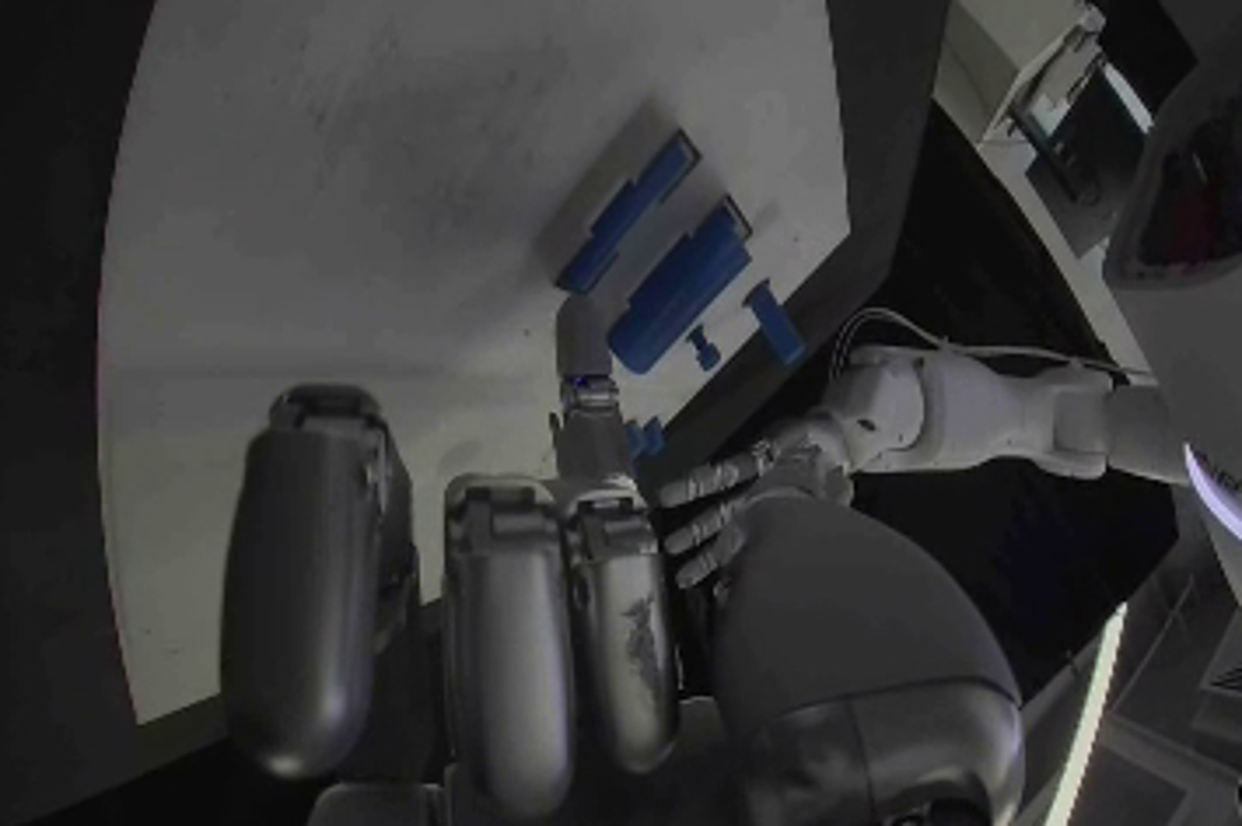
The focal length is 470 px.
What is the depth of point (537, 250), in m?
0.15
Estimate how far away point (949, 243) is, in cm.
112.1
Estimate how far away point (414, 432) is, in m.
0.17
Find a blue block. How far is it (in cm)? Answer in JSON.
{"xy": [669, 169], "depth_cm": 14.5}
